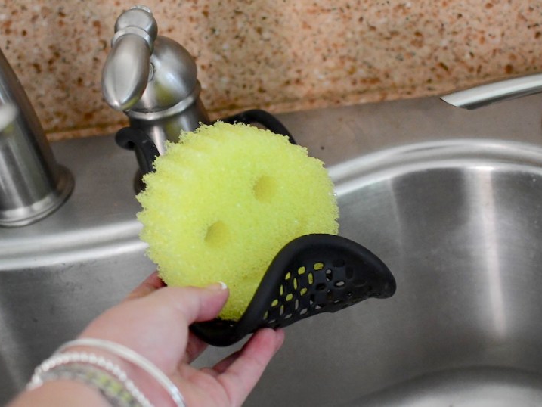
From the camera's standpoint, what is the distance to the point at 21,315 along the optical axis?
0.58m

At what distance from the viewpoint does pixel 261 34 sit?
62 centimetres

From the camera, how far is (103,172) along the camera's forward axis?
633mm

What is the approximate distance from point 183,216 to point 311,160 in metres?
0.10

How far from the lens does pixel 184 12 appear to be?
1.99ft

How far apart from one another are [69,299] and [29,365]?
2.9 inches

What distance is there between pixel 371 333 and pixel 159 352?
271 millimetres

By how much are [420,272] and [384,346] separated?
70 millimetres

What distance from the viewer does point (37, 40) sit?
62cm

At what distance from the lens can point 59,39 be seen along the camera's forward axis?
0.62 meters

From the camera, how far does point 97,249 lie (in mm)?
566

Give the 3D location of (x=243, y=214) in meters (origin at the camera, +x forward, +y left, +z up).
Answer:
(0.43, 0.02, -0.01)

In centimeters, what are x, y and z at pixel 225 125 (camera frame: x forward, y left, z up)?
(46, 3, 5)

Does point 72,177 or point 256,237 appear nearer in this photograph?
point 256,237

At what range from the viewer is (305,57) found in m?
0.63

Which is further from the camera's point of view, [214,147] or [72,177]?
[72,177]

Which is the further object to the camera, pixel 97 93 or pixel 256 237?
pixel 97 93

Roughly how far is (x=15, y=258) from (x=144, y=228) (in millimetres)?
186

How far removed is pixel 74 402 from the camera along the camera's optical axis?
34cm

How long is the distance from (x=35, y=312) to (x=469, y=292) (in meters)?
0.36

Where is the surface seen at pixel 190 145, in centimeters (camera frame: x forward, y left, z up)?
(44, 5, 4)
